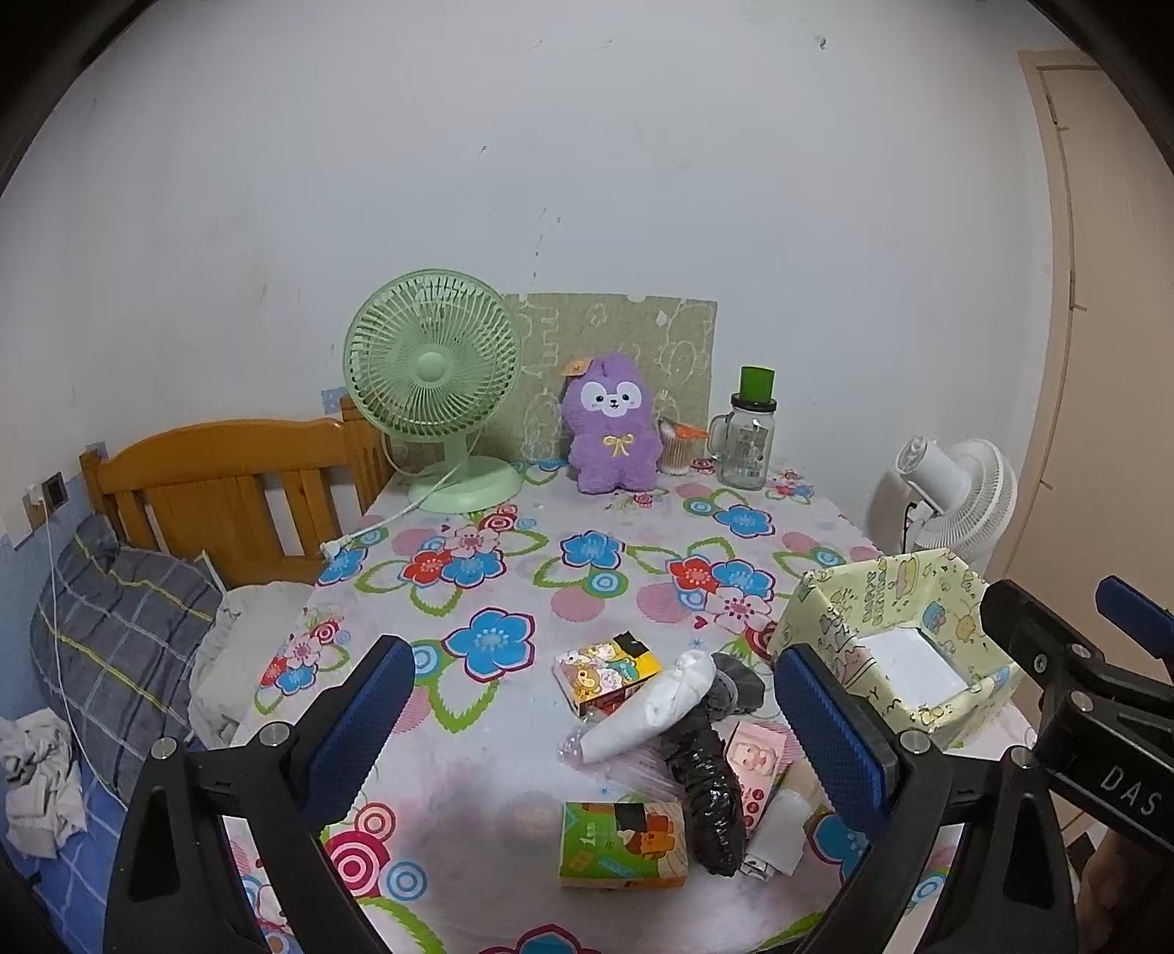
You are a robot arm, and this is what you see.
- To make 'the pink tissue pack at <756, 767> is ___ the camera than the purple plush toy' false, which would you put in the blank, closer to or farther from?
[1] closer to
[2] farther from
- 2
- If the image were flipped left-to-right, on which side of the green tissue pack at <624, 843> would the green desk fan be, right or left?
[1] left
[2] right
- 2
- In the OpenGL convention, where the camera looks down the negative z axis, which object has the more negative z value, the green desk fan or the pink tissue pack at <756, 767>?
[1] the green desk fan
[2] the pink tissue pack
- 1
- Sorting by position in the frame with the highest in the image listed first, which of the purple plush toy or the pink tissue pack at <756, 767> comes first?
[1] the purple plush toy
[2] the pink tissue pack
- 1
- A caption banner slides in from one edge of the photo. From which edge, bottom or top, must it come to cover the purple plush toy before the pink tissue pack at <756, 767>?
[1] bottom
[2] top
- 2
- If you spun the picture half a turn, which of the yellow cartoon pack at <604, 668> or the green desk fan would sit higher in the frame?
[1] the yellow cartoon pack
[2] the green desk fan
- 1
